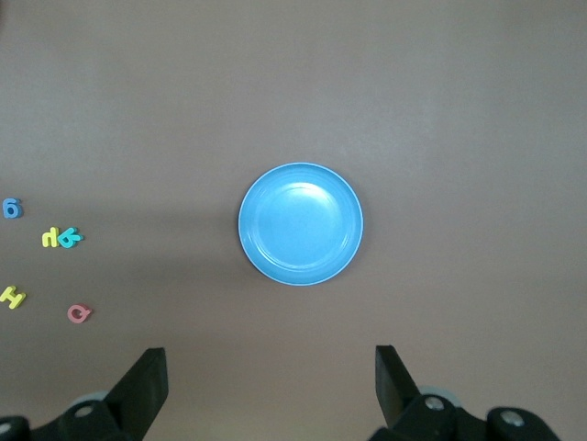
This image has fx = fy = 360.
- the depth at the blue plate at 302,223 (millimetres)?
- 581 millimetres.
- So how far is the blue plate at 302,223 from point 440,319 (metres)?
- 0.290 metres or so.
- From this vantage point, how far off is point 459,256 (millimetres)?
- 591 millimetres.
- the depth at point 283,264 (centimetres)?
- It's 58.8 centimetres away.
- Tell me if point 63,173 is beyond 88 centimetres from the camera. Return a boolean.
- False
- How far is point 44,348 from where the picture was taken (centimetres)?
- I'd estimate 61.9 centimetres.
